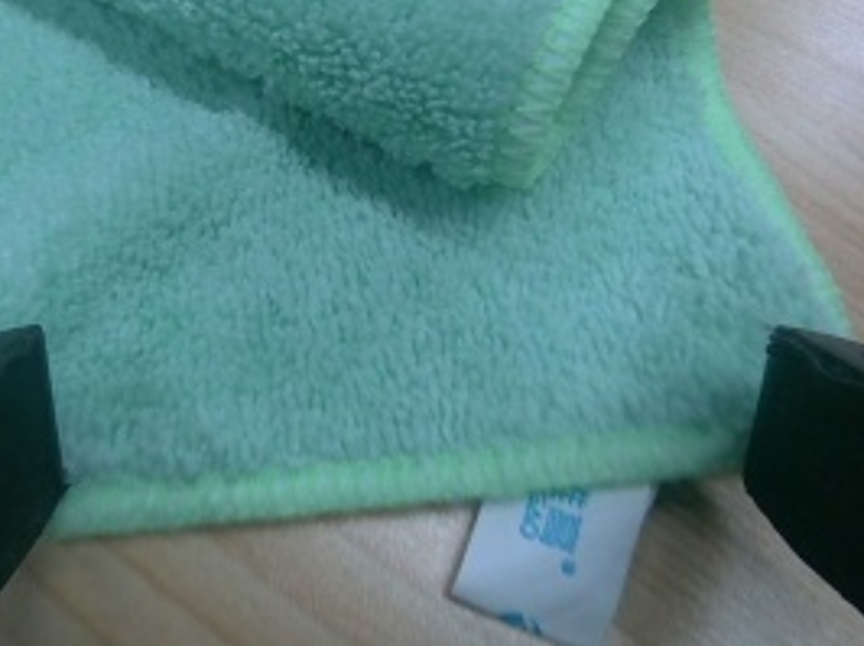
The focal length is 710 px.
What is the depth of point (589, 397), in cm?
9.3
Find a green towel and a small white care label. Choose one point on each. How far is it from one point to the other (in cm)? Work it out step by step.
Green towel: at (157, 134), depth: about 10.9 cm
Small white care label: at (550, 546), depth: about 9.8 cm
Difference across the image: about 8.4 cm
Depth difference = 10.9 - 9.8 = 1.1 cm
Total distance = sqrt(difference across the image^2 + depth difference^2) = sqrt(8.4^2 + 1.1^2) = 8.5 cm
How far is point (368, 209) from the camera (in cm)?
10.5
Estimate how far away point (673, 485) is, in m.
0.095
